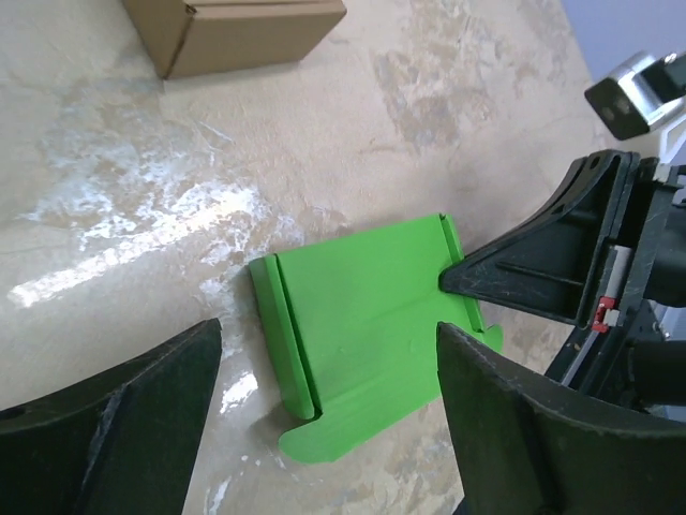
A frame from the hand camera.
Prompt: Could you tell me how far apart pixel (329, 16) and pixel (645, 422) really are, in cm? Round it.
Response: 23 cm

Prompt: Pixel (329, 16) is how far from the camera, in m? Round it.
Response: 0.22 m

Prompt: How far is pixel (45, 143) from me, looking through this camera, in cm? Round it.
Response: 18 cm

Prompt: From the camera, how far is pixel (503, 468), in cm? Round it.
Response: 8 cm

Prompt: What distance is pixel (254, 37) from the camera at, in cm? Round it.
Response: 21 cm

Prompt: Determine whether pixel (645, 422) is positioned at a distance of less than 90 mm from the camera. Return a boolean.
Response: True

